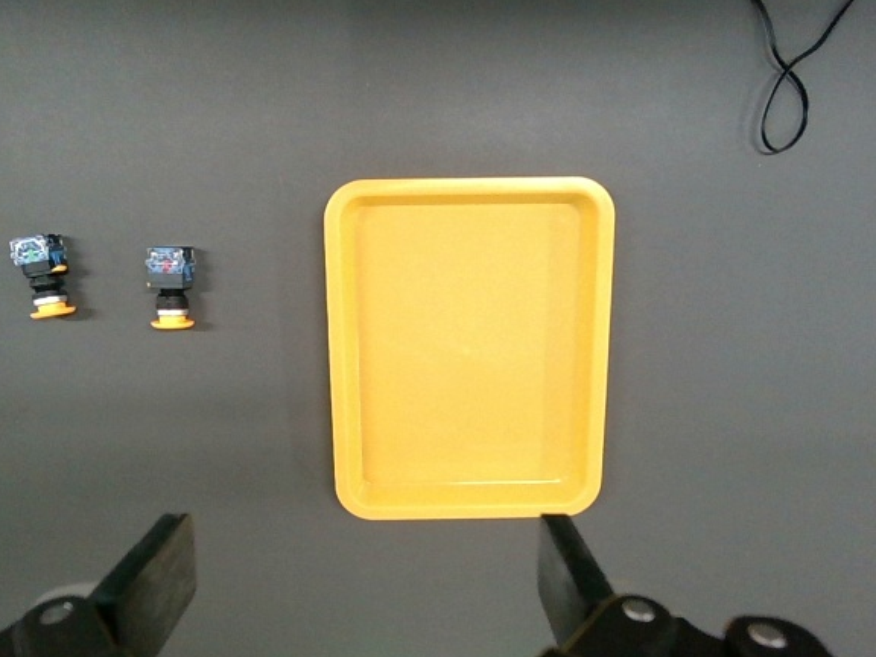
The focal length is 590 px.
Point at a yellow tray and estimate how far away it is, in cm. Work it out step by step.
Pixel: (472, 283)
Edge pixels: (469, 180), (469, 516)
Apparent size = 516 - 180 = 336 px
Physical size ≈ 33.3 cm
Distance = focal length × physical size / apparent size = 590 × 33.3 / 336 = 58.5 cm
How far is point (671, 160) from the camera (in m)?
0.555
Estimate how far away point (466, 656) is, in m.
0.657
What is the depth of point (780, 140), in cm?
55.0
